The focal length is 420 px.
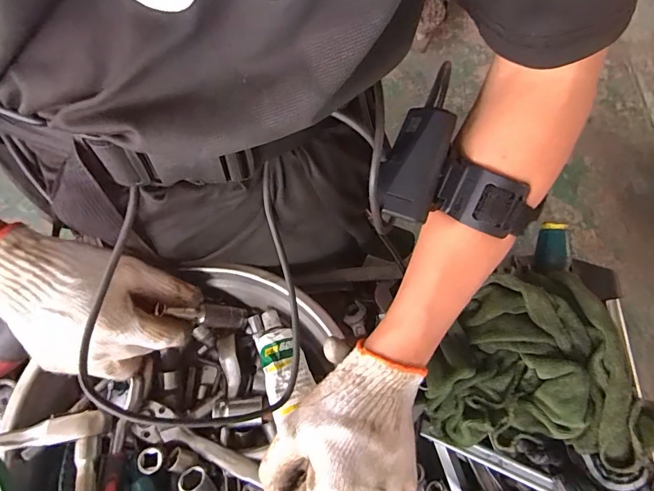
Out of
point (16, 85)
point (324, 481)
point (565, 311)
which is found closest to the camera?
point (16, 85)

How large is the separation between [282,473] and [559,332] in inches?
9.64

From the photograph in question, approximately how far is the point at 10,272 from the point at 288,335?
0.192 m

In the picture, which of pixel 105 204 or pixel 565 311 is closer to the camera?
pixel 105 204

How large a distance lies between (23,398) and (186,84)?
295 millimetres

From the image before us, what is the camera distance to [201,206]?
10.78 inches

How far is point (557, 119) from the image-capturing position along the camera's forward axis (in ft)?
0.743

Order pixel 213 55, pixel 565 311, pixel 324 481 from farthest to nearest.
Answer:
pixel 565 311, pixel 324 481, pixel 213 55

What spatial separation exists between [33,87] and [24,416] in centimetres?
26.6

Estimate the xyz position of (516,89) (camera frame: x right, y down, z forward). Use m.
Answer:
(0.108, -0.089, 0.229)

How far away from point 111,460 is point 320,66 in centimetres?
32.6

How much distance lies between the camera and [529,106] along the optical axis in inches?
8.99

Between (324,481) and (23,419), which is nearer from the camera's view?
(324,481)

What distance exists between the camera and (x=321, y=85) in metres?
0.191

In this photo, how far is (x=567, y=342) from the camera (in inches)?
13.13

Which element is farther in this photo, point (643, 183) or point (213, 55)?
point (643, 183)

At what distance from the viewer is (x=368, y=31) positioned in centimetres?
17.3

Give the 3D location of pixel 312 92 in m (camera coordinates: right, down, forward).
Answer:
(-0.006, -0.070, 0.193)

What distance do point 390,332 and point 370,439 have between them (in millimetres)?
67

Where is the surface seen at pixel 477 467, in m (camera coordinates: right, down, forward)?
(0.144, 0.211, 0.382)

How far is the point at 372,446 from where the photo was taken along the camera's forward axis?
0.844ft

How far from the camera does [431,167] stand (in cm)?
24.9

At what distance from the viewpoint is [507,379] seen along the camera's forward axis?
1.168 feet
